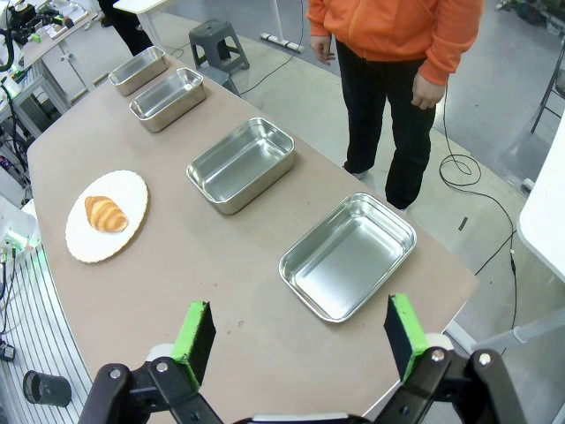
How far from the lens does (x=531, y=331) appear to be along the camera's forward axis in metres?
0.65

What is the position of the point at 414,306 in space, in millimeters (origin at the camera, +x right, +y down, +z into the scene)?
(192, 129, 426)

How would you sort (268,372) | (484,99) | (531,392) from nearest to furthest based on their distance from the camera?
(268,372) → (531,392) → (484,99)

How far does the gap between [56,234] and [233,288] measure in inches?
18.87

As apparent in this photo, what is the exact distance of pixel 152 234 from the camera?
567mm

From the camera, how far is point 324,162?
58.0 cm

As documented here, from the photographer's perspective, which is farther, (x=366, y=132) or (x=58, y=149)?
(x=366, y=132)

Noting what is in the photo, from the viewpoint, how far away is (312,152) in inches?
23.53

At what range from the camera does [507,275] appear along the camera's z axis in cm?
117.0

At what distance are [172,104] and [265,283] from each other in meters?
0.47

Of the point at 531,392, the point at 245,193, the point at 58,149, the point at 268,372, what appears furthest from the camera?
the point at 531,392

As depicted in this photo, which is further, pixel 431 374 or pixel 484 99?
pixel 484 99

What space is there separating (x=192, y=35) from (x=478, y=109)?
1.95 metres

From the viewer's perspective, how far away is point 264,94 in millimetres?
2106

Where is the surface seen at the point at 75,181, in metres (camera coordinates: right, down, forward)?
(-0.531, -0.094, 0.694)

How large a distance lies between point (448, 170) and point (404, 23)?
3.608ft

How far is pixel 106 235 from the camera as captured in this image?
0.58 m

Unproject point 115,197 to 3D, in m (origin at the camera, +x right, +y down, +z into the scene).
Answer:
(-0.363, -0.045, 0.626)

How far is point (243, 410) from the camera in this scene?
389 mm

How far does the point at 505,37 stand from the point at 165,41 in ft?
10.96

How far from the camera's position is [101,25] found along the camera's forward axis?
11.192 feet

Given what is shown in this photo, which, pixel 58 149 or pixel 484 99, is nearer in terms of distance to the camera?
pixel 58 149

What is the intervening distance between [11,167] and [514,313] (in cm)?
312.3
